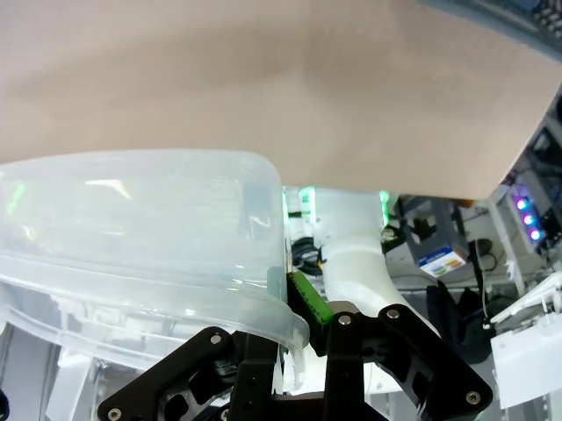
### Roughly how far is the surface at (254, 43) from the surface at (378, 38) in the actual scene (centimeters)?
11.8

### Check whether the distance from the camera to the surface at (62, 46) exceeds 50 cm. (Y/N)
N.

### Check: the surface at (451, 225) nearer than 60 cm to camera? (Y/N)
N.

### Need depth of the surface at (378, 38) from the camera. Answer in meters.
0.259

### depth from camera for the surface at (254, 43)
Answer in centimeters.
26.9

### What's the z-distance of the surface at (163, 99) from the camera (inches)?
12.5

